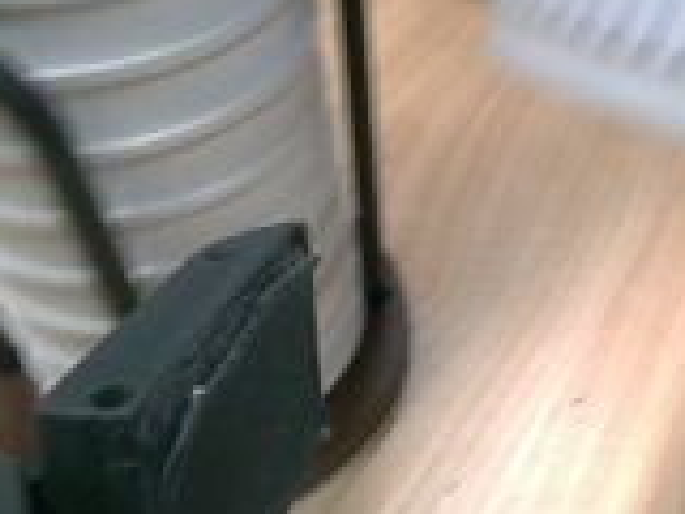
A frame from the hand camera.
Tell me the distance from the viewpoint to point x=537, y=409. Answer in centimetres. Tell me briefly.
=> Looking through the camera, point x=537, y=409 is about 23.9 centimetres away.
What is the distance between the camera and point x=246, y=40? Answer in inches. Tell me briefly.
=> From the lens, point x=246, y=40 is about 6.5 inches away.
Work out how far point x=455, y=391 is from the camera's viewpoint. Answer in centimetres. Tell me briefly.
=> Point x=455, y=391 lies at roughly 24.6 centimetres from the camera.
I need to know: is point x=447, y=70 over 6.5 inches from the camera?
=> Yes.
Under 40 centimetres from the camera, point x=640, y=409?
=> Yes.
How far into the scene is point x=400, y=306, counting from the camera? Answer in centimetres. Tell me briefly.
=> The distance between the lens and point x=400, y=306 is 25.4 centimetres.
